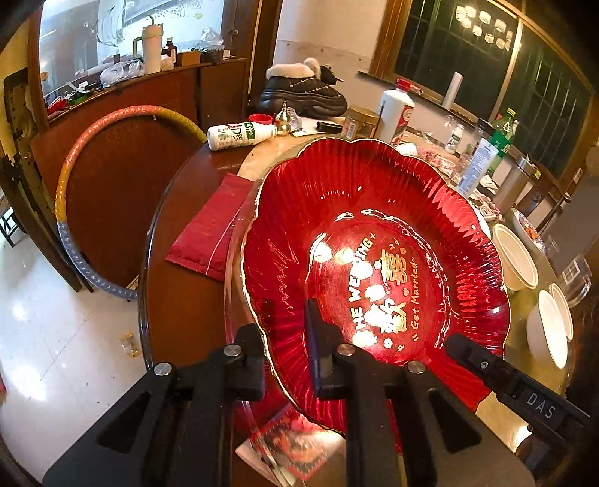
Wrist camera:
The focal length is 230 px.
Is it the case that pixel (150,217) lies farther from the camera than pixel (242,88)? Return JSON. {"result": false}
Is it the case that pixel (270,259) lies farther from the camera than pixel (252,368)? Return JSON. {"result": true}
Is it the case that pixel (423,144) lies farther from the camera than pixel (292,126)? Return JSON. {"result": true}
